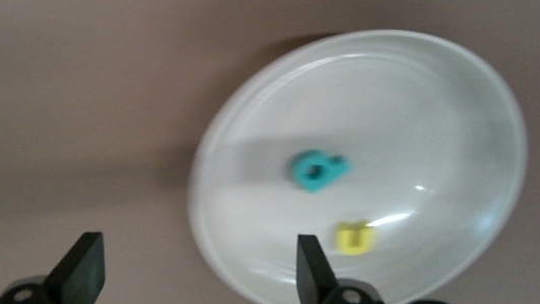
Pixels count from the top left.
Question: Find a beige plate. Give the pixel, then the depth in centimeters. Format: JSON
Answer: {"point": [432, 103], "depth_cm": 23.6}

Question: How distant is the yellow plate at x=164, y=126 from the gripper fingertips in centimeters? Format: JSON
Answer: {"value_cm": null}

